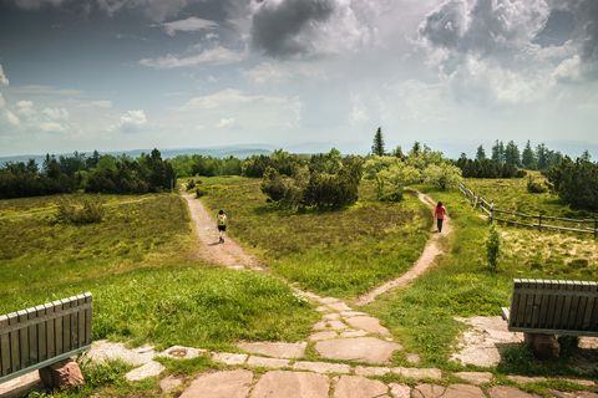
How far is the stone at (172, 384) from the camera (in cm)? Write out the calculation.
Endpoints: (159, 384), (183, 384)
Actual size ≈ 36.9 cm
Apparent size = 183 − 159 = 24 px
Focal length ≈ 400 px
Depth = focal length × actual size ÷ apparent size = 400 × 36.9 ÷ 24 = 615.0 cm
